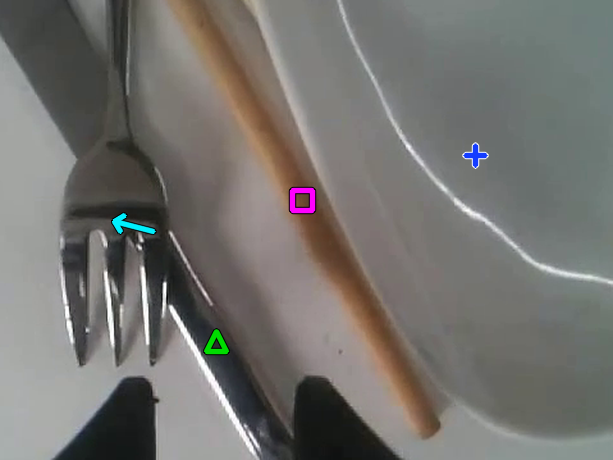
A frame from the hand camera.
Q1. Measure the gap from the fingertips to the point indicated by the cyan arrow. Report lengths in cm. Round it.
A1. Approx. 5 centimeters

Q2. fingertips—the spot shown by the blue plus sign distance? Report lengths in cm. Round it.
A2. Approx. 9 centimeters

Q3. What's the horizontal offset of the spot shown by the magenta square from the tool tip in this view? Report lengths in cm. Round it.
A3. Right 2 centimeters

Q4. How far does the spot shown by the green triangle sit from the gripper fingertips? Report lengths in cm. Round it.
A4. Approx. 3 centimeters

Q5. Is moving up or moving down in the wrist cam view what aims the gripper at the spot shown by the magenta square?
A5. Up

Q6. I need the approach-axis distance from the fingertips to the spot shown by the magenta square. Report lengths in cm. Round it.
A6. Approx. 4 centimeters

